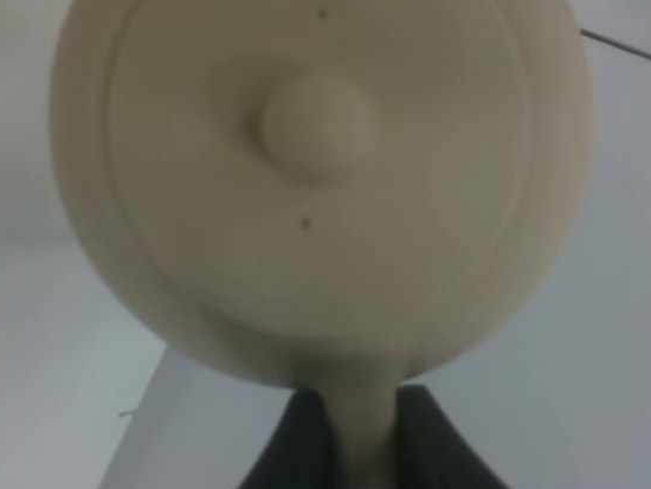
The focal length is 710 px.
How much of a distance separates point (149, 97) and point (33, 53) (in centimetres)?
7.9

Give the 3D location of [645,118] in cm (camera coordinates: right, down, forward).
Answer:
(12.3, -4.8, 27.7)

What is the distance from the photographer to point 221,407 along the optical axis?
0.310m

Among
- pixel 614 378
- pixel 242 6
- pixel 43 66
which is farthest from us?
pixel 614 378

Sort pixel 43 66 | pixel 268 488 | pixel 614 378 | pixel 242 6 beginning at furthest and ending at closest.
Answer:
pixel 614 378 → pixel 43 66 → pixel 242 6 → pixel 268 488

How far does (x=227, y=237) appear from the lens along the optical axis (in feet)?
0.417

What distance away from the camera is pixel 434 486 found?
3.35 inches

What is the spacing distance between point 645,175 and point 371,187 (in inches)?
7.32

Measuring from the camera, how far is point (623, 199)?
275 mm

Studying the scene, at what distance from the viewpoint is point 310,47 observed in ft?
0.411

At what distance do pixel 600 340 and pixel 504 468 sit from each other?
60 mm

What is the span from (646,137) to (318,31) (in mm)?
195

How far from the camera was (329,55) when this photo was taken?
0.126m

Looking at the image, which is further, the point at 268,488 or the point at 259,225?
the point at 259,225

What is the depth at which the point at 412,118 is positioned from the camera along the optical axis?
129 millimetres

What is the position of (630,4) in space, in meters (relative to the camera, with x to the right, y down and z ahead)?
(0.119, -0.094, 0.281)

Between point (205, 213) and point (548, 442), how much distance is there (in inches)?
7.70

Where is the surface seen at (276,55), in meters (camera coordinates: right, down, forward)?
(-0.009, -0.033, 0.125)

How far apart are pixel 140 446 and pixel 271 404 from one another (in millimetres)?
62

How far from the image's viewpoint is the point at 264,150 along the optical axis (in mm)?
127

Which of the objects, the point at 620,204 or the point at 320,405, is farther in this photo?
the point at 620,204

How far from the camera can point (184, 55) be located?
0.125 metres

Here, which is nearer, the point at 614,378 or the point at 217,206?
the point at 217,206
